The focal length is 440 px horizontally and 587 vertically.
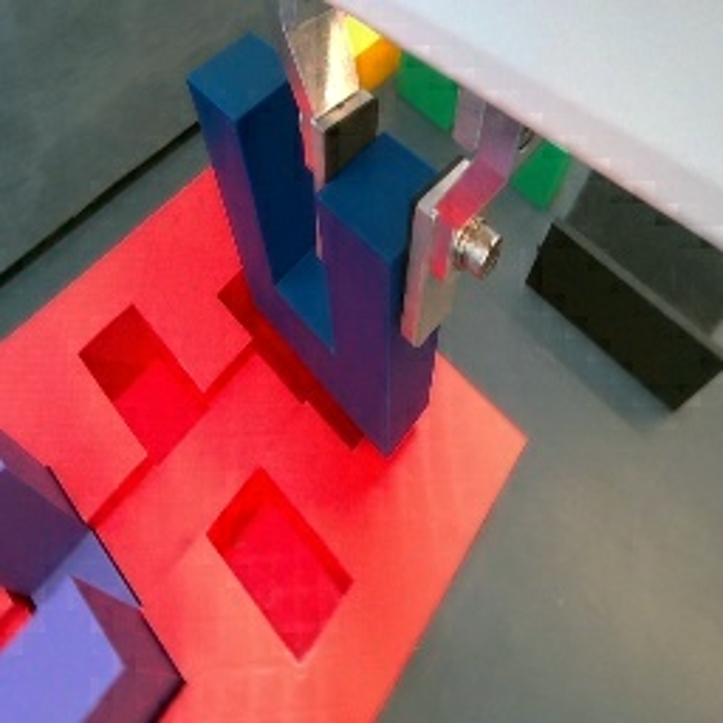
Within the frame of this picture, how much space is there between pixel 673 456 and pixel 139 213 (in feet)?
1.312

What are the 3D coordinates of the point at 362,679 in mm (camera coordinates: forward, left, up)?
(181, -4, -97)

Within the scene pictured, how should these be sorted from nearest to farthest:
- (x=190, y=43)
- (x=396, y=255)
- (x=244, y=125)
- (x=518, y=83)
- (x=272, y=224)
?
(x=518, y=83)
(x=396, y=255)
(x=244, y=125)
(x=272, y=224)
(x=190, y=43)

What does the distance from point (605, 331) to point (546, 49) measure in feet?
0.923

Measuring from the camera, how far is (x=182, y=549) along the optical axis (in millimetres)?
205

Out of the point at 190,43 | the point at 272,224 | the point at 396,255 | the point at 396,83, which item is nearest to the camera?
the point at 396,255

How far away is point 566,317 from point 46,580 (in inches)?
13.13

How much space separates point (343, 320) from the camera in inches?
6.36

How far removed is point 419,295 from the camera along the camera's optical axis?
12.6cm

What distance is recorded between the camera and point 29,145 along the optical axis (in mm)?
306

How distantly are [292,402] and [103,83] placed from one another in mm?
251

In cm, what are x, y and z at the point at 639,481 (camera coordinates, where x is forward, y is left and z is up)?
(27.7, -18.1, -5.5)

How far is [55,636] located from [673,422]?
34.7 centimetres

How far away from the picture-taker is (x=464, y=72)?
0.074m

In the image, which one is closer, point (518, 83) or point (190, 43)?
point (518, 83)

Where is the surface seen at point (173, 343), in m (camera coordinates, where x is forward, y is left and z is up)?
(0.236, 0.096, 0.009)

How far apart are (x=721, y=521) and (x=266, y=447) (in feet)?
0.908

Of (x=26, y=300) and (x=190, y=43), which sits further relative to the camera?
(x=190, y=43)

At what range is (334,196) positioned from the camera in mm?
131

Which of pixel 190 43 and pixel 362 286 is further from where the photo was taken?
pixel 190 43

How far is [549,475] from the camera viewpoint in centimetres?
27.5

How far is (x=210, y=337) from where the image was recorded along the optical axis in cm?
23.9

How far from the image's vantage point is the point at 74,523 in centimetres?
19.4
